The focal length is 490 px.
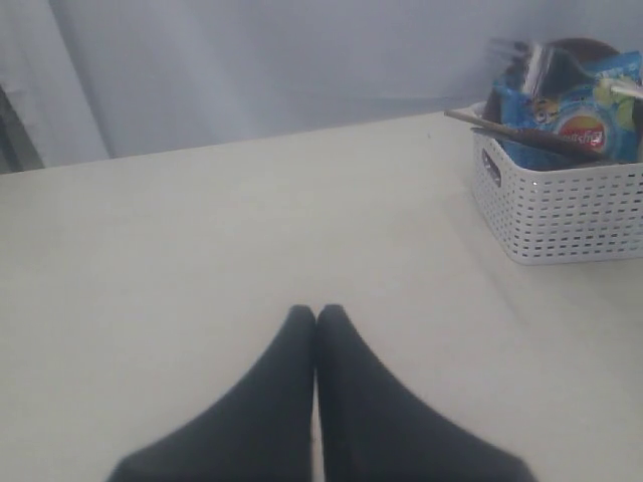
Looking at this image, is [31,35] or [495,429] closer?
[495,429]

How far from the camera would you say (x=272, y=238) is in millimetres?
474

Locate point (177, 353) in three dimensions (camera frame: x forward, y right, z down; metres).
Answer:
(0.365, -0.104, 0.099)

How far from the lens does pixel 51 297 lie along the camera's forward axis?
432 mm

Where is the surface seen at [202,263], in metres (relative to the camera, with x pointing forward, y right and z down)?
(0.452, -0.107, 0.041)

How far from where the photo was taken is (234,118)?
29.64 inches

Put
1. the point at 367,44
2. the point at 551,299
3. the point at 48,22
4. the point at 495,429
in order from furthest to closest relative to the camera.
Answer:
1. the point at 367,44
2. the point at 48,22
3. the point at 551,299
4. the point at 495,429

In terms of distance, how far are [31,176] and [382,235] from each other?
1.537ft

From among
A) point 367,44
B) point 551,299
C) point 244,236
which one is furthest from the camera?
point 367,44

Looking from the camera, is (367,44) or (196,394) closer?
(196,394)

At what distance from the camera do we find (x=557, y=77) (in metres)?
0.388

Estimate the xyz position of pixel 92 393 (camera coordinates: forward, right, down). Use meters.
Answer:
(0.342, -0.155, 0.119)

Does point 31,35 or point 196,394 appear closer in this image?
point 196,394

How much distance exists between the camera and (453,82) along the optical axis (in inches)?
33.75

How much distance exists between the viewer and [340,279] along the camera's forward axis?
0.415 m

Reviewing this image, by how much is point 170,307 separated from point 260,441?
1.207 ft

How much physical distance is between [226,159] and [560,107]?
1.280 ft

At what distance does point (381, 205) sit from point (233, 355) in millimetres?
224

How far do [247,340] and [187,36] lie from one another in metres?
0.467

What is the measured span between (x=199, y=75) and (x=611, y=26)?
713 mm

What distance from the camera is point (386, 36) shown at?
0.765 meters

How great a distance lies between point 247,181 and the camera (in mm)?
575

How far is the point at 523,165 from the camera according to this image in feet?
1.298
